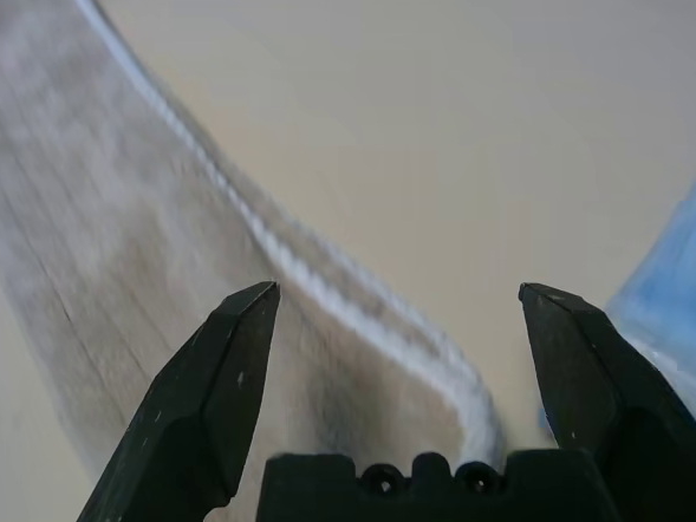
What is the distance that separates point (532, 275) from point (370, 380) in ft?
0.283

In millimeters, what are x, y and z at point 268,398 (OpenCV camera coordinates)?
(-31, 54, 180)

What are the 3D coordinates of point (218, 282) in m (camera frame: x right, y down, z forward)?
(-0.059, 0.010, 0.209)

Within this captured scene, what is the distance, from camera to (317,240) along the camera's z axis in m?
0.221

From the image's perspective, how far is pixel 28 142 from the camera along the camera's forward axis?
26.2 centimetres

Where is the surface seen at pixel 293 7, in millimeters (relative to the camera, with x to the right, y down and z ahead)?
(-41, -190, 345)

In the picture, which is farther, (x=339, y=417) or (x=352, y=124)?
(x=352, y=124)

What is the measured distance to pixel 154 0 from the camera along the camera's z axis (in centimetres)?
36.3

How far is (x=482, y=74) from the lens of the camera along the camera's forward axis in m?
0.287

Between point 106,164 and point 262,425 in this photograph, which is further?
point 106,164

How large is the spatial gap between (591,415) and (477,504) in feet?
0.126

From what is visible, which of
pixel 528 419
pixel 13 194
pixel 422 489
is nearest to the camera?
pixel 422 489

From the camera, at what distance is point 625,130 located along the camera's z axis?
0.829 ft

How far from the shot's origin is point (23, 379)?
0.623 ft

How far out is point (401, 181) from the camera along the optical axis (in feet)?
0.787

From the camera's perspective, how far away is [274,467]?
0.209ft

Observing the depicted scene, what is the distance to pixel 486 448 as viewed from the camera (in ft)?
0.544

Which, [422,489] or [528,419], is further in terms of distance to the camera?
[528,419]

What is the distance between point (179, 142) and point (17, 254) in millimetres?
100

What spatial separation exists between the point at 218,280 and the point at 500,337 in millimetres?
125

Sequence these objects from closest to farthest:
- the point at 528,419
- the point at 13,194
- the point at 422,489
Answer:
the point at 422,489, the point at 528,419, the point at 13,194

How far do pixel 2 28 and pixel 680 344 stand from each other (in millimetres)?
453
